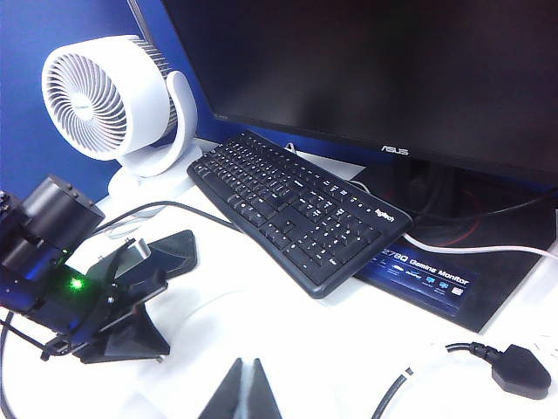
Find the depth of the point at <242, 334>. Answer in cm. 45.3 centimeters
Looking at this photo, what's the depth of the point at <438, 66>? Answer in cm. 31.1 centimeters
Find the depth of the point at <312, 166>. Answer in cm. 60.8 centimeters
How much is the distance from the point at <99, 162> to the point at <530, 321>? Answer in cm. 82.0 centimeters
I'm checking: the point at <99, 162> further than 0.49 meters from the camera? Yes
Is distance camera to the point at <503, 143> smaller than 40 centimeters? Yes
